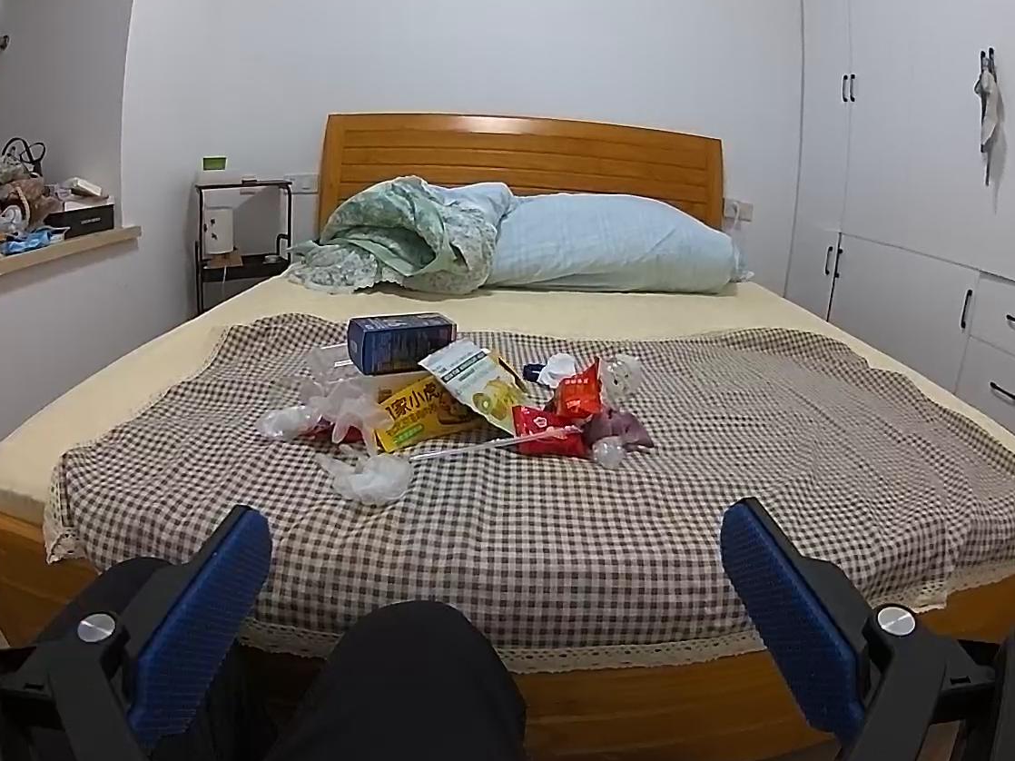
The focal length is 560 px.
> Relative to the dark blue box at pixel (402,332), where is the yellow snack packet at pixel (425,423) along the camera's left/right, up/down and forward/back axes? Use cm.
3.1 to the right, 10.9 down, 2.7 back
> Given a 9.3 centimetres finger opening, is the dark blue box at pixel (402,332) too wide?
No.
